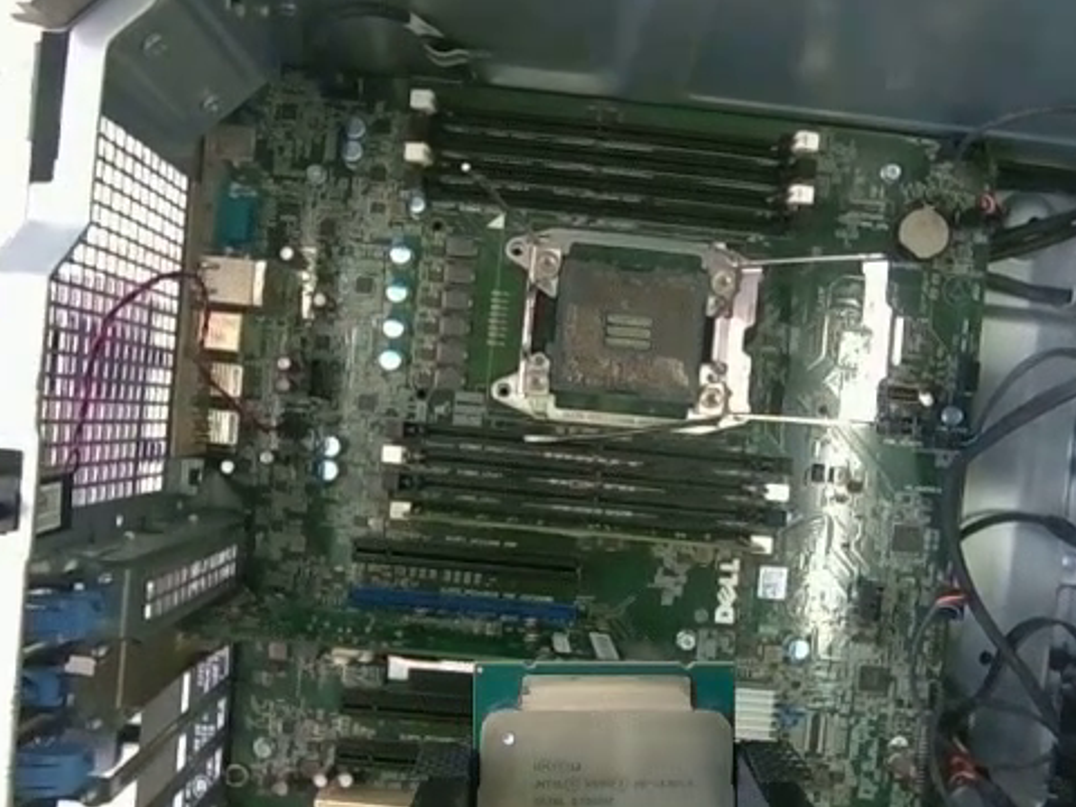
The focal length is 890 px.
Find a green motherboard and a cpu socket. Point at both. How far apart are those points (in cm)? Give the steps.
Green motherboard: at (606, 379), depth ~ 35.5 cm
Cpu socket: at (635, 319), depth ~ 35.5 cm
Offset across the image ~ 2.7 cm
Depth offset = 35.5 - 35.5 = 0.0 cm
Distance = sqrt(offset across the image**2 + depth offset**2) = sqrt(2.7**2 + 0.0**2) = 2.7 cm
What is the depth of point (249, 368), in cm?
34.9
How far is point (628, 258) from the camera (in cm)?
35.6
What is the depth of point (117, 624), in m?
0.24
